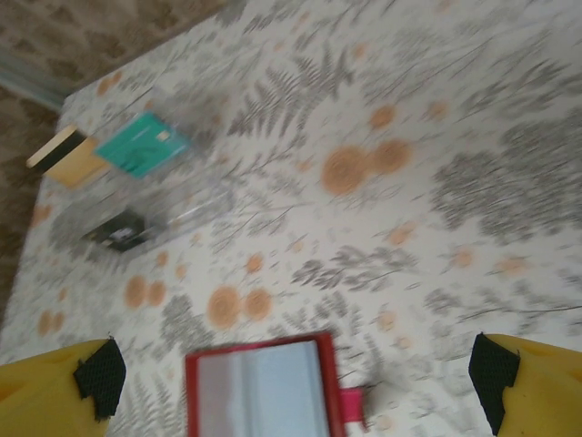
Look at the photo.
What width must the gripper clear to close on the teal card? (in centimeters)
5.4 cm
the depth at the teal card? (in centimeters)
35.2 cm
